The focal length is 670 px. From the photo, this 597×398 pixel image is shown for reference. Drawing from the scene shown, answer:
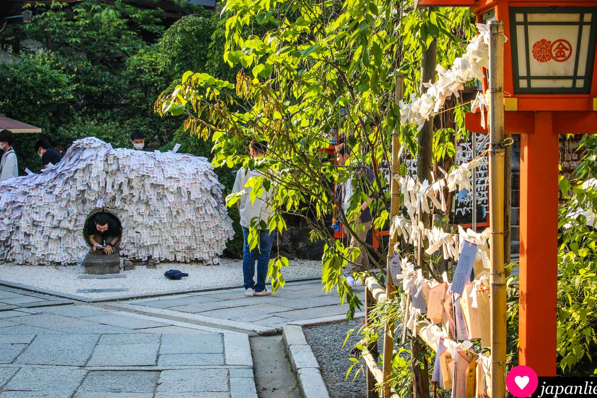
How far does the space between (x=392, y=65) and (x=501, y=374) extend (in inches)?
102

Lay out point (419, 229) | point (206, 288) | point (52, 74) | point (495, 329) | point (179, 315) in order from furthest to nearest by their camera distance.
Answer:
point (52, 74) > point (206, 288) > point (179, 315) > point (419, 229) > point (495, 329)

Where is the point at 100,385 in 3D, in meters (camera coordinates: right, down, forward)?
(-1.53, 1.44, 5.21)

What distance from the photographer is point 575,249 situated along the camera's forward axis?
2971mm

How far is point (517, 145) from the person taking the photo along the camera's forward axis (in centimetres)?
1223

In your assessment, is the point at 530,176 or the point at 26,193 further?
the point at 26,193

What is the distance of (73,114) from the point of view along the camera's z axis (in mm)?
15577

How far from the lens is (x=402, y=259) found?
12.3 feet

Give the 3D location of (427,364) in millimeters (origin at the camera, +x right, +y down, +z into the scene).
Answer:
(664, 852, 3472)

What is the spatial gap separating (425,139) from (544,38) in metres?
1.24

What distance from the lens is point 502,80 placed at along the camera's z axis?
6.95 ft

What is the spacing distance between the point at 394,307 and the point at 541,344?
114 centimetres

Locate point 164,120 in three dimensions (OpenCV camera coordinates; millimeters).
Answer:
(-3120, -1813, 15668)

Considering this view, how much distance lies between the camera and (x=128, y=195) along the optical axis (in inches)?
412

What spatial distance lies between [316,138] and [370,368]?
144 cm

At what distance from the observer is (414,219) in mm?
3062

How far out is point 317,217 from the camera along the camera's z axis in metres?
4.48

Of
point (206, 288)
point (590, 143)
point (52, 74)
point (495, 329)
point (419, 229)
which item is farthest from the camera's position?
point (52, 74)

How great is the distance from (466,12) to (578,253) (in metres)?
1.67

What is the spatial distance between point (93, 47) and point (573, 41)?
15903mm

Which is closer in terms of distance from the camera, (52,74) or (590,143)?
(590,143)

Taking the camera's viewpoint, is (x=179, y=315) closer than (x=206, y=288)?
Yes

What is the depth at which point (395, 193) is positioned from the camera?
3.44 meters
